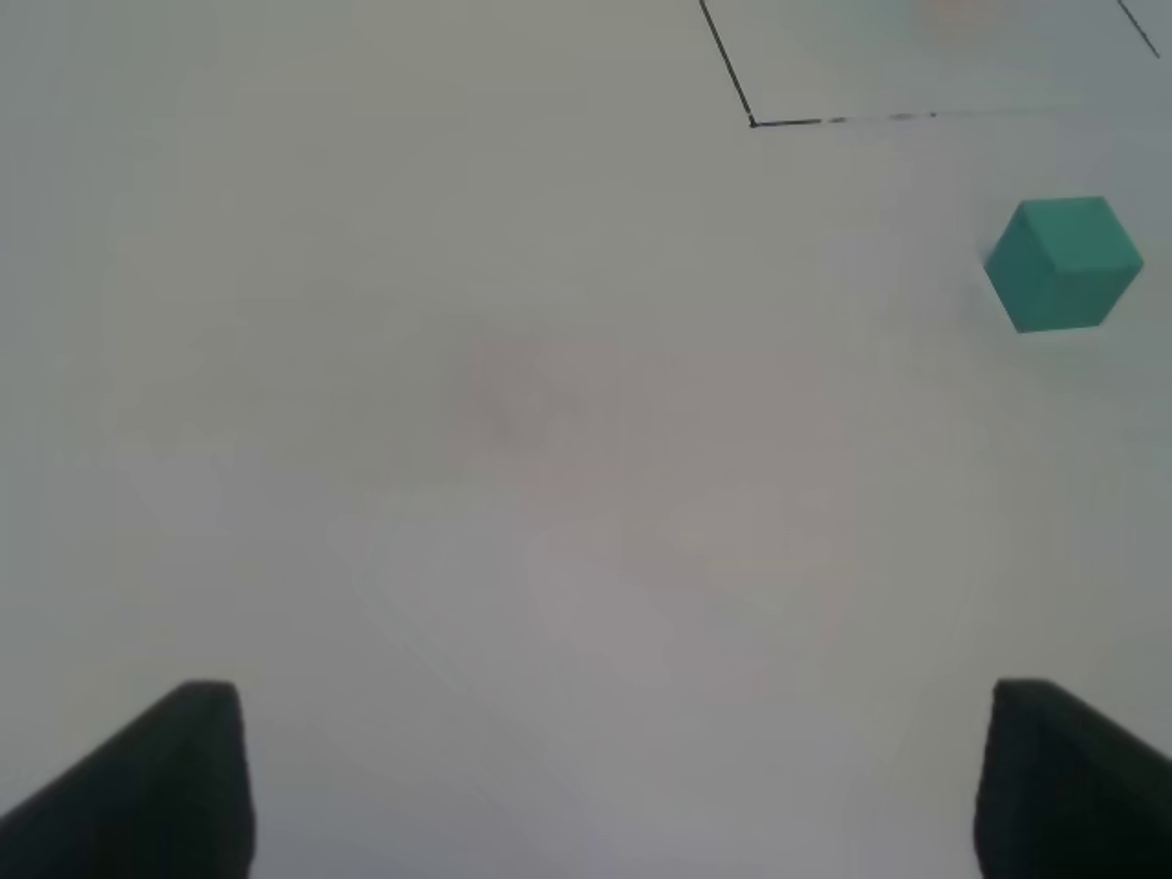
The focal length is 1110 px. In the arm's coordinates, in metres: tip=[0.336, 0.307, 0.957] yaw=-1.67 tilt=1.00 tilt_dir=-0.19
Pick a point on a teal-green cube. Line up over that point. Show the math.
Teal-green cube: at (1064, 260)
Where the gripper would land: below the picture
Error right in the picture ≈ 0.215 m
Error up in the picture ≈ 0.269 m
Picture right, in the arm's axes = (cos(yaw), sin(yaw)) = (cos(-1.67), sin(-1.67)) = (-0.099, -0.995)
Picture up, in the arm's axes = (-sin(yaw), cos(yaw)) = (0.995, -0.099)
Move = error right * picture right + error up * picture up = 0.215 * (-0.099, -0.995) + 0.269 * (0.995, -0.099) = (0.246, -0.241) m
Goal = tip + move = (0.336, 0.307) + (0.246, -0.241) = (0.582, 0.066) m
Distance to move = sqrt(0.246^2 + (-0.241)^2) = 0.344 m
Lined up before the move (within 0.02 m)? 0.344 >= 0.02, so no
